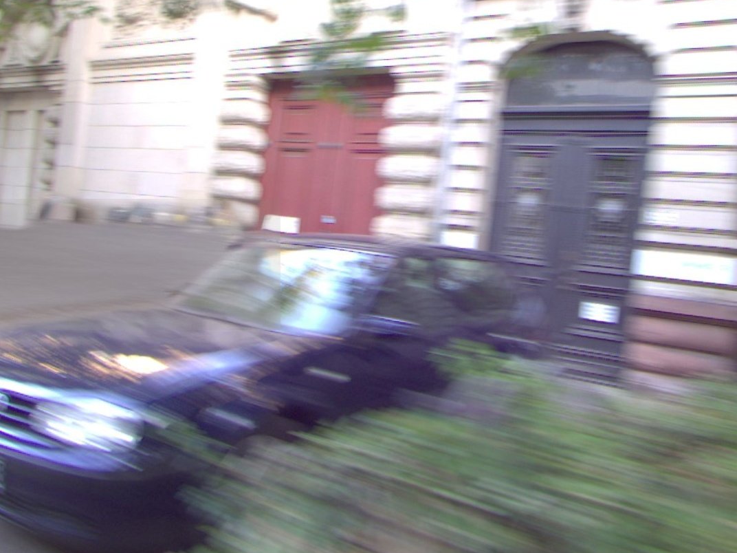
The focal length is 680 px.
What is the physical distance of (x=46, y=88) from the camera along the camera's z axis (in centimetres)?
1496

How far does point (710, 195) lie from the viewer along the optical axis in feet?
22.3

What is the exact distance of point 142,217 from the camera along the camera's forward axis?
41.8 ft

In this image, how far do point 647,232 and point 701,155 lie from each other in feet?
3.47

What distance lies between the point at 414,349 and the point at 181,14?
6.63 ft

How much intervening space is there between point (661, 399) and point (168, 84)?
9.72m

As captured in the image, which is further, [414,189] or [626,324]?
[414,189]

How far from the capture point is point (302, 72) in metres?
3.79

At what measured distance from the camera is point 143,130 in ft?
42.2

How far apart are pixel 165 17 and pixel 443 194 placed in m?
6.30

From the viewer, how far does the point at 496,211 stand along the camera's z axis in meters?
8.75

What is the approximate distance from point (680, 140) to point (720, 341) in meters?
2.15

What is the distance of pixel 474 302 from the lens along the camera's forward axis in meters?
4.74

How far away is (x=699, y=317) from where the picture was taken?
6.74m

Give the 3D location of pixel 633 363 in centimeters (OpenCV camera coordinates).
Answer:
(293, 92, 717)

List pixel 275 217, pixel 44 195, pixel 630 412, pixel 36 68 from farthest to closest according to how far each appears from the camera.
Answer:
1. pixel 36 68
2. pixel 44 195
3. pixel 275 217
4. pixel 630 412

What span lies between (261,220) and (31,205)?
7.04 m

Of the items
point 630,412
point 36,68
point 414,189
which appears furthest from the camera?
point 36,68

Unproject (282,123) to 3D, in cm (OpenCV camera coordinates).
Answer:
(-136, -238, 1126)

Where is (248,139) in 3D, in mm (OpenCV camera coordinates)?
(-1866, -2088, 11164)

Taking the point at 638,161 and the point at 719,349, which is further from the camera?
the point at 638,161

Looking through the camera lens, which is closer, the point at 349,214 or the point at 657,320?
the point at 657,320

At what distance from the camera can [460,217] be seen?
28.7 ft
